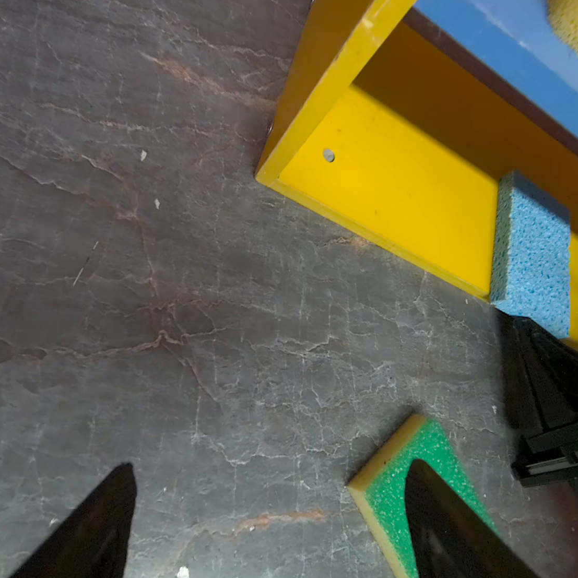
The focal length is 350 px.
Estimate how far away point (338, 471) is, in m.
0.21
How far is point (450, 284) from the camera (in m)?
0.29
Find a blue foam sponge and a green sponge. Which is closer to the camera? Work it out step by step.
Blue foam sponge: pixel (530, 281), depth ~ 28.4 cm
Green sponge: pixel (376, 486), depth ~ 20.3 cm
Comparison: 20.3 < 28.4
Closer: green sponge
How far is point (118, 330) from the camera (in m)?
0.18
